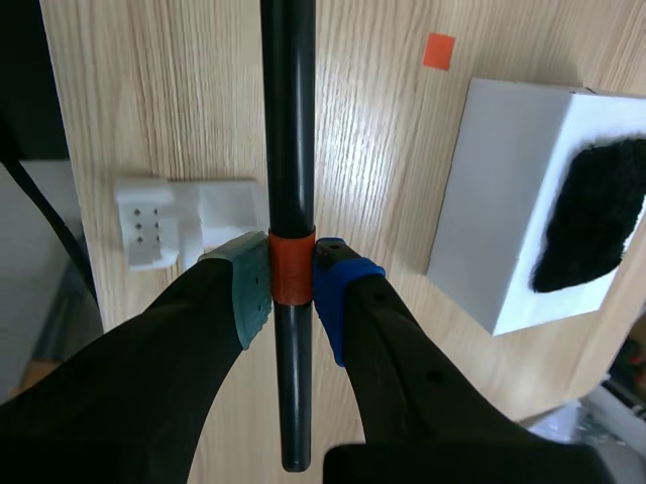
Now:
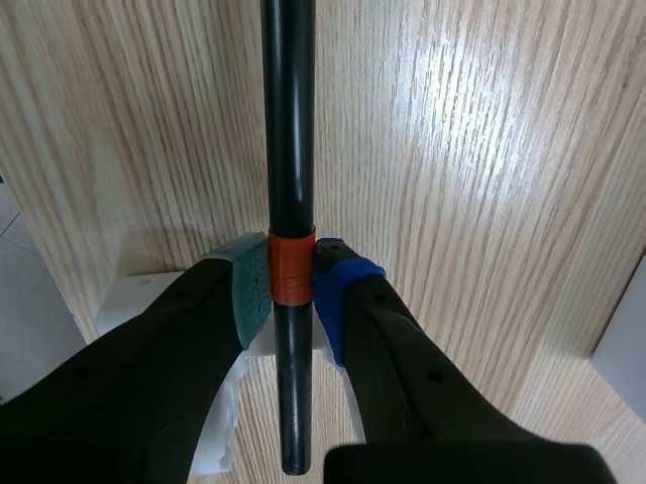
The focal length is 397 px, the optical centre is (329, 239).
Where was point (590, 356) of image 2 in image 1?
[427, 274]
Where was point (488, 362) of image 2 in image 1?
hidden
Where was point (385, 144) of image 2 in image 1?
hidden
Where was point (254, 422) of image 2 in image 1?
hidden
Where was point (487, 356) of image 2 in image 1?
hidden
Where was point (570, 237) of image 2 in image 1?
[401, 179]
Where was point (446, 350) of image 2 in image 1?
hidden
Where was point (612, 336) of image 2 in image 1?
[435, 254]
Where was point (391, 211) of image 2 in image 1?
hidden
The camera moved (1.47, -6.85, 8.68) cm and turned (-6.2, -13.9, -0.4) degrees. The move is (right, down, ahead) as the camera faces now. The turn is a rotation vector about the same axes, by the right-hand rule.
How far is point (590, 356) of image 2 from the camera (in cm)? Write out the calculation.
Match in image 1: (427, 274)
Lens distortion: small
Corrected for the turn = (427, 274) rotated by (6.2, 13.9, 0.4) degrees = (537, 233)
Parallax in y = 233 - 356 = -123 px
Pixels from centre = 233 - 239 = -6 px
Depth = (focal length * move down - pixels from centre * move ahead) / parallax = (397 * (-6.85) - (-6) * 8.68) / (-123) = (-2719.45 - (-52.08)) / (-123) = -2667.37 / (-123) = 21.7 cm
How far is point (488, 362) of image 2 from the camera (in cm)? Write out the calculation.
Match in image 1: hidden, so can't triangulate
Depth by eye ≈ 20.1 cm
